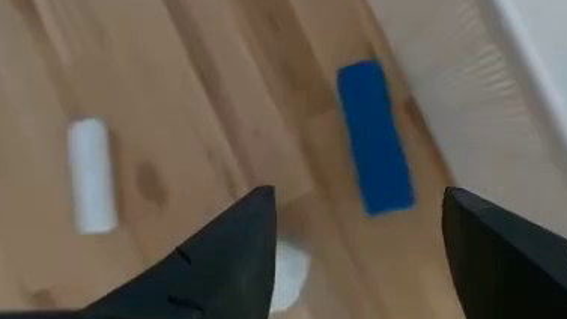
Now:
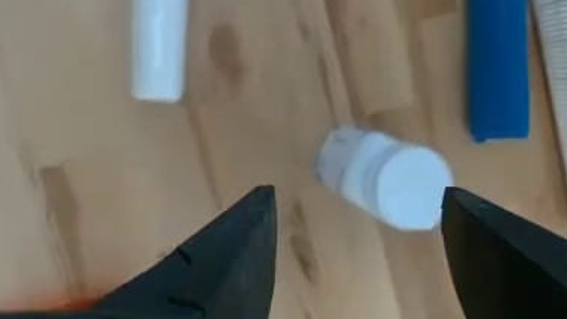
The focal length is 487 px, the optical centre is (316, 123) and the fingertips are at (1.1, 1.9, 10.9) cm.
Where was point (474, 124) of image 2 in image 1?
[368, 199]
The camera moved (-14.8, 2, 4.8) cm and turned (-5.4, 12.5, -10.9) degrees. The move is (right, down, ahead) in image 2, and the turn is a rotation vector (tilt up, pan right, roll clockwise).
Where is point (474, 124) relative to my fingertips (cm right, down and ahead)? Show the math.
Match in image 1: (368, 199)
Lens distortion: small
With the camera's turn undone = (368, 199) rotated by (5.4, -12.5, 10.9) degrees = (251, 151)
Parallax in x = 251 - 474 = -223 px
Pixels from centre = 251 - 316 = -65 px
Depth = (focal length * move right - pixels from centre * move ahead) / parallax = (487 * (-14.8) - (-65) * 4.8) / (-223) = (-7207.6 - (-312)) / (-223) = -6895.6 / (-223) = 30.9 cm
Right of the camera = (x - centre x) * depth / focal length = (474 - 316) * 30.9 / 487 = 10.0 cm
Down from the camera = (y - centre y) * depth / focal length = (124 - 123) * 30.9 / 487 = 0.1 cm
Offset = (right, down, depth) - fingertips = (10.0, 0.1, 30.9) - (1.1, 1.9, 10.9) = (8.9, -1.8, 20.0) cm
Between the fingers? no
